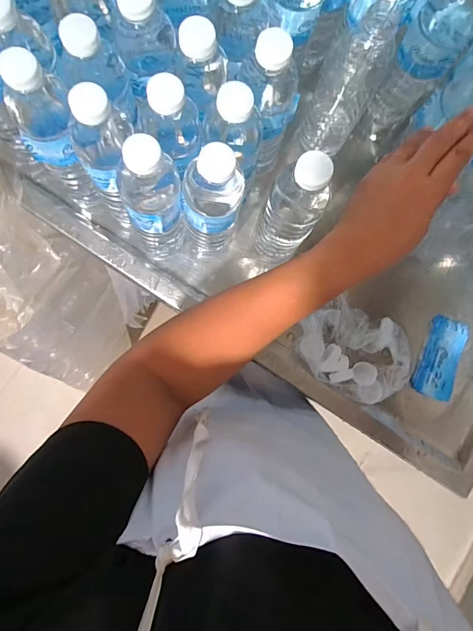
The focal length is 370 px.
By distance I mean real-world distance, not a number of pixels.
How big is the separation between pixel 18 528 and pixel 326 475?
0.710 ft

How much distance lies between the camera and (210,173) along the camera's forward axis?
31.5 cm

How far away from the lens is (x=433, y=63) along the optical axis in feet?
1.345

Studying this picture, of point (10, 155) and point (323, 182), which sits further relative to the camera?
point (10, 155)

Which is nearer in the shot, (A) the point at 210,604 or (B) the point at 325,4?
(A) the point at 210,604

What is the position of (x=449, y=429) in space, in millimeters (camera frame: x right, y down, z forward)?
(290, 155, 511)

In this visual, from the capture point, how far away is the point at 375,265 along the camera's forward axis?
1.045ft

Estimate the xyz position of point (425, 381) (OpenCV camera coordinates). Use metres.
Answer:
(0.255, 0.089, 0.507)

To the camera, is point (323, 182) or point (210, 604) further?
point (323, 182)

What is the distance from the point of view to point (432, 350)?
0.514 m

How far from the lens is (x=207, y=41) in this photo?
1.056 ft

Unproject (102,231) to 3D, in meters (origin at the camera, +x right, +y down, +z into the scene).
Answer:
(-0.178, -0.111, 0.499)

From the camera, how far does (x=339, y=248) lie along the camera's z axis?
0.326 m

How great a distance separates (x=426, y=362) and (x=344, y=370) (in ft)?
0.412

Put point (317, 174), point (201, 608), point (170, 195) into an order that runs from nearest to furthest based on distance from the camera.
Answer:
1. point (201, 608)
2. point (317, 174)
3. point (170, 195)

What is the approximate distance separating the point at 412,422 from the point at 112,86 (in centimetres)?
52.9

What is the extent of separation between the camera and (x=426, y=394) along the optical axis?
19.95 inches

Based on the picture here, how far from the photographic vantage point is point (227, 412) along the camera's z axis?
0.366 metres

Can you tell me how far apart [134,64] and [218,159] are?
6.03 inches

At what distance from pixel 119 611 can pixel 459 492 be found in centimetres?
48.9

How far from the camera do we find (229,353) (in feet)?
1.068

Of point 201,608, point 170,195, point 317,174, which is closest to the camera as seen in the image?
point 201,608

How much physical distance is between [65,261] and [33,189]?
0.332ft
